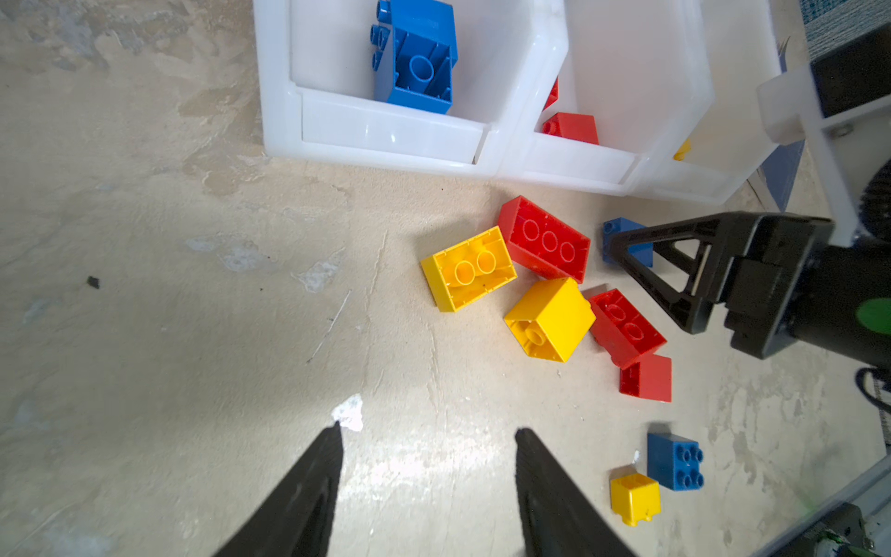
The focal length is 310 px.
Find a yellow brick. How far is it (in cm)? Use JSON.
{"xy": [549, 321], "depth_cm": 18.4}
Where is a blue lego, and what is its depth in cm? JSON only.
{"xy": [673, 453], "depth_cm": 23.0}
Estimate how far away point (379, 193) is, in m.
0.186
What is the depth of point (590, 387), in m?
0.231
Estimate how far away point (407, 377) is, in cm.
17.9
